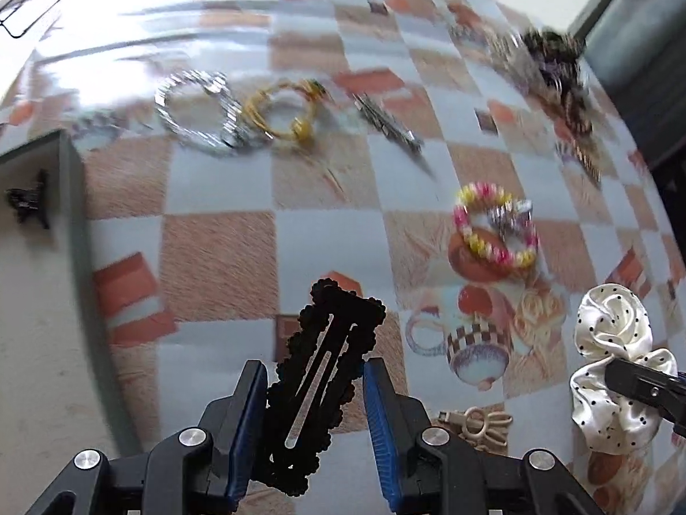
Of the two, the black scalloped snap hair clip near (338, 325) and the small black clip near (27, 204), the farther is the small black clip.
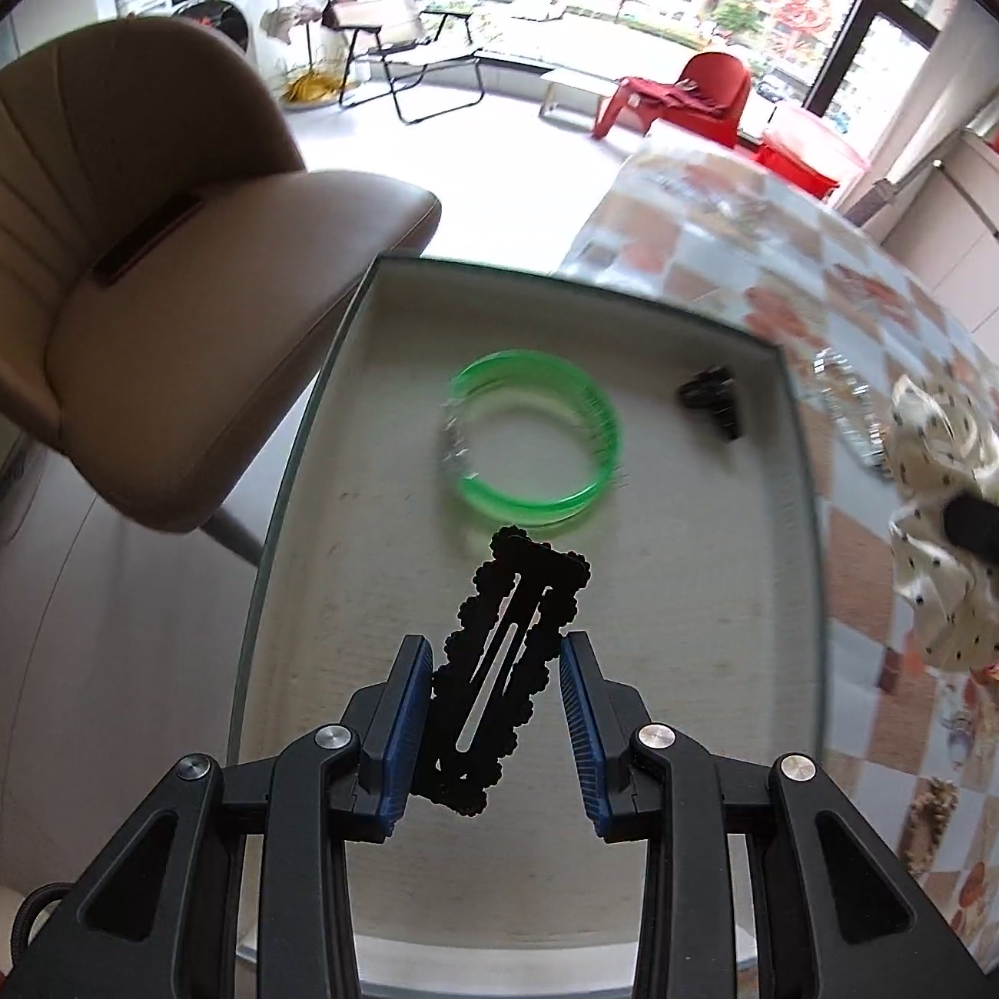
Of the two, the black scalloped snap hair clip near (462, 747) and the small black clip near (711, 389), the farther is the small black clip.
